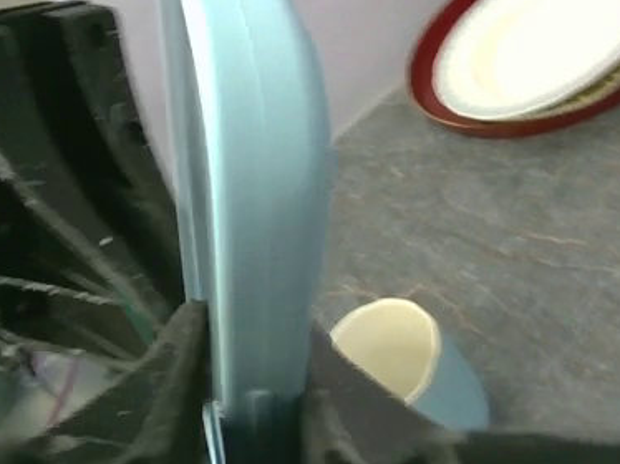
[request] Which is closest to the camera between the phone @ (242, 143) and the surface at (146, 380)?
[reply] The phone @ (242, 143)
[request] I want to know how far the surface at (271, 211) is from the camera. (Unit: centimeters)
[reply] Around 7.5 centimeters
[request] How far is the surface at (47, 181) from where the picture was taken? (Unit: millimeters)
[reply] Around 180 millimeters
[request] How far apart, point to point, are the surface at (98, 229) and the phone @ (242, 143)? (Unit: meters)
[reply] Around 0.127 meters
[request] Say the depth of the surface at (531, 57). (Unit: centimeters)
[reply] Around 61.4 centimeters
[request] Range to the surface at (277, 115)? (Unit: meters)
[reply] Around 0.071 meters
